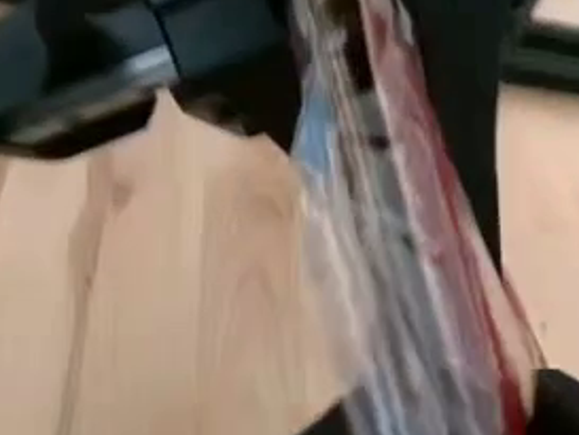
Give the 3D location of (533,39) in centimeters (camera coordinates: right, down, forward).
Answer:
(19.2, -14.0, 53.0)

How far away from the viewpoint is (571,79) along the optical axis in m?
0.508

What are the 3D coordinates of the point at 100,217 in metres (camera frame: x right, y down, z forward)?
(-0.089, 0.001, 0.350)

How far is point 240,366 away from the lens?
0.302 m

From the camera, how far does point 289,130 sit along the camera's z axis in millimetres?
153

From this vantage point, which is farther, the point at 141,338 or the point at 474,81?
the point at 141,338

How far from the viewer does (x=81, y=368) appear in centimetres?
29.0

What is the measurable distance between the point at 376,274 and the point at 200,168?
304mm

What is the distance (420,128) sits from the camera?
0.095 m

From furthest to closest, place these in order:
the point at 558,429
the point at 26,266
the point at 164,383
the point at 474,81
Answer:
the point at 26,266
the point at 164,383
the point at 474,81
the point at 558,429

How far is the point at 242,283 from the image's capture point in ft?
1.099

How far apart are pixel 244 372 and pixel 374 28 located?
8.85 inches

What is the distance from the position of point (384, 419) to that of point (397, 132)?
0.124ft

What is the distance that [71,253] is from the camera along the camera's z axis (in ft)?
1.086

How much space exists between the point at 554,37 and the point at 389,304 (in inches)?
20.26

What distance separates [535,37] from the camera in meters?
0.530

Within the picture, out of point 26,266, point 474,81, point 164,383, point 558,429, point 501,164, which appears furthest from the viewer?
point 501,164

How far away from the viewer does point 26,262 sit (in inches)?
12.73

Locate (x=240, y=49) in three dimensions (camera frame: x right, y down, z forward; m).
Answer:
(-0.009, -0.033, 0.145)

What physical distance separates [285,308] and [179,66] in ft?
0.642

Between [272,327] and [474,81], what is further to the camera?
[272,327]

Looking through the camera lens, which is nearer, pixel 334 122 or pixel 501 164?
pixel 334 122

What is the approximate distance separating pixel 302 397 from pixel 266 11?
193mm
